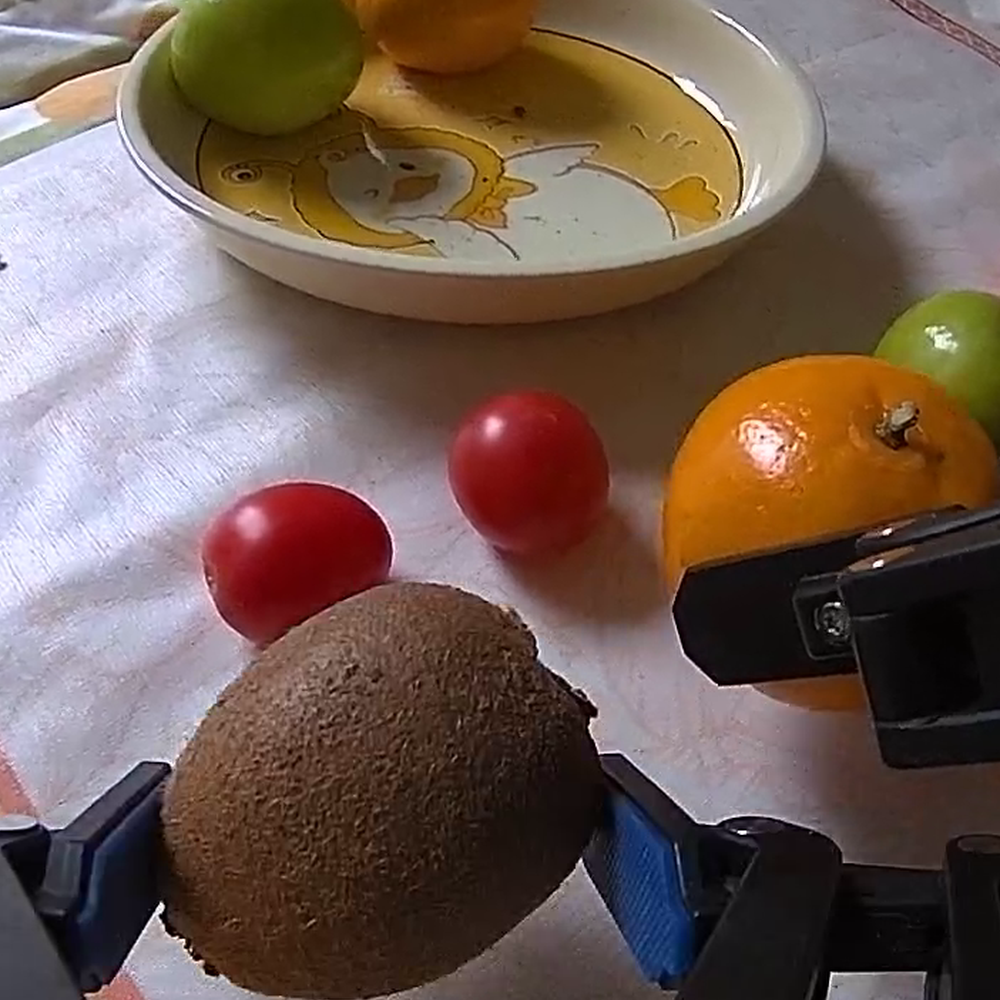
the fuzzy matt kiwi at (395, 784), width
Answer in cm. 5.7 cm
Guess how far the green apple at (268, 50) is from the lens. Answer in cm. 27.5 cm
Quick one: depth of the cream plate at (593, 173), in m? 0.291 m
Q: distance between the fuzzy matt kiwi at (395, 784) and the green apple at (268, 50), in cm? 23.0 cm
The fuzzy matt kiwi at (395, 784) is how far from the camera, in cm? 11.9 cm
